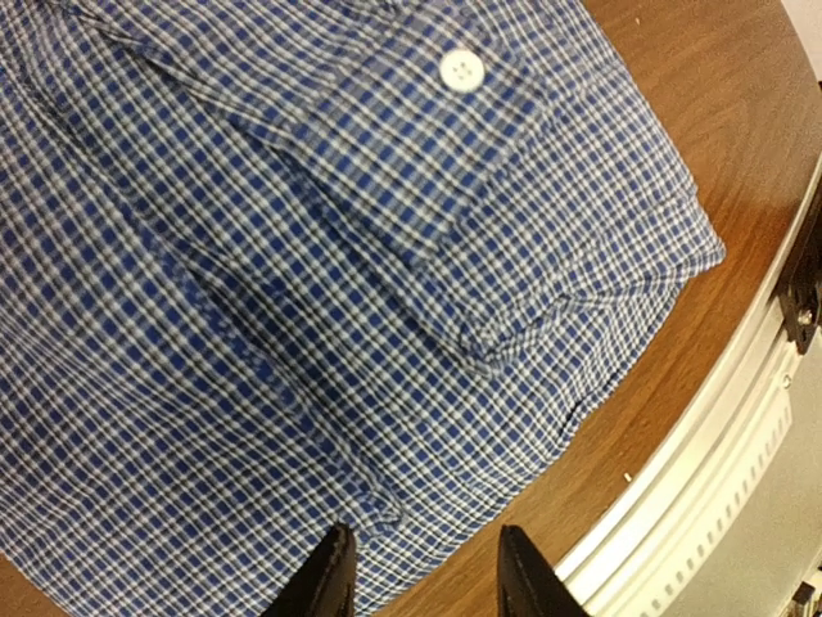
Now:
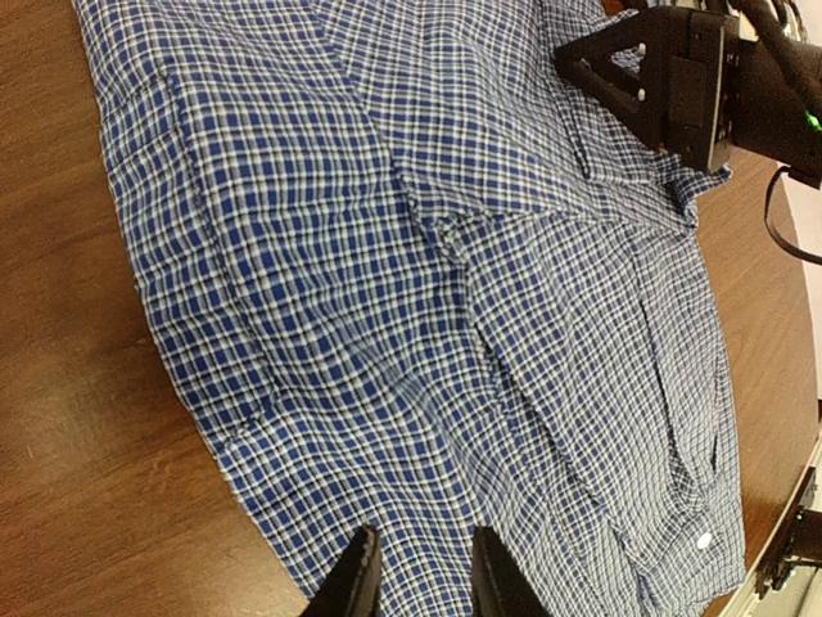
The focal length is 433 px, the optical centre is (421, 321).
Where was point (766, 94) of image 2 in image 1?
out of view
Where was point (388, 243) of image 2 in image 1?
out of view
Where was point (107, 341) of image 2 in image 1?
out of view
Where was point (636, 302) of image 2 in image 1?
out of view
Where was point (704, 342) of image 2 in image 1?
out of view
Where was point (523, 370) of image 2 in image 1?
out of view
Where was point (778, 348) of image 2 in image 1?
out of view
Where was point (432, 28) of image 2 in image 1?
out of view
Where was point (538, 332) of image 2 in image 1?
out of view
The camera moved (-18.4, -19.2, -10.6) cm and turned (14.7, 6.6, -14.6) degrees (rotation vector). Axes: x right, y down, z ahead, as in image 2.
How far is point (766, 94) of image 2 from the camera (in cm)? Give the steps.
Same point in image 1: out of view, so can't triangulate
Estimated depth ≈ 11.3 cm
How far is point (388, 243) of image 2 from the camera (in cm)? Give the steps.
Same point in image 1: out of view, so can't triangulate
Estimated depth ≈ 15.1 cm
